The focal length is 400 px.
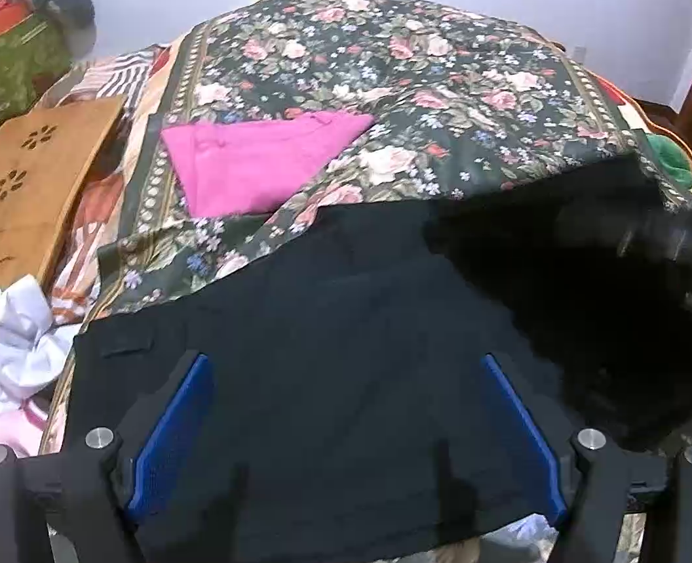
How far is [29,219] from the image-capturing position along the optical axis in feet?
1.398

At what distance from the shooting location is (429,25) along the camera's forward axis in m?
0.634

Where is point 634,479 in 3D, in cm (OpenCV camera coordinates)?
(5.8, 4.2, 5.8)

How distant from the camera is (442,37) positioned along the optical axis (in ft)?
2.035

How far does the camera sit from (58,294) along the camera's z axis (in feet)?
1.352

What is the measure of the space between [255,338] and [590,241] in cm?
20.2

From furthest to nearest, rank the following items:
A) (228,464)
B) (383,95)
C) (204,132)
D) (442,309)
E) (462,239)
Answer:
(383,95)
(204,132)
(462,239)
(442,309)
(228,464)

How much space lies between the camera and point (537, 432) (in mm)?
80

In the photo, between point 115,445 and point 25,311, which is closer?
point 115,445

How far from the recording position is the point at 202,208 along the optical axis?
1.359 feet

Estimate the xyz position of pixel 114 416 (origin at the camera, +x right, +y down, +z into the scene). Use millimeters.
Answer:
(-156, 94, 229)

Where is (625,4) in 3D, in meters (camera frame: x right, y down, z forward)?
(1.318, -1.252, 1.187)

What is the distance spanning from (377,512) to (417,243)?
0.594ft

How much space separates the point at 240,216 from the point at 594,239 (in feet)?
1.130

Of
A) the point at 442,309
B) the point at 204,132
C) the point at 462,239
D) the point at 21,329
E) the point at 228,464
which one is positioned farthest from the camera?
the point at 204,132

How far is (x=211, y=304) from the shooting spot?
0.921 ft

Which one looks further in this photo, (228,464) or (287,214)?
(287,214)

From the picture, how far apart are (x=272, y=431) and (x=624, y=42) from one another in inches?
86.89

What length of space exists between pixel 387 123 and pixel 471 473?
0.371m

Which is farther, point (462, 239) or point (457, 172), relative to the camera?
point (457, 172)

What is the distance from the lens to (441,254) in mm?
272

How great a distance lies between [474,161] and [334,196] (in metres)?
0.155

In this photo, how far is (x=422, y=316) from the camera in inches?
9.41
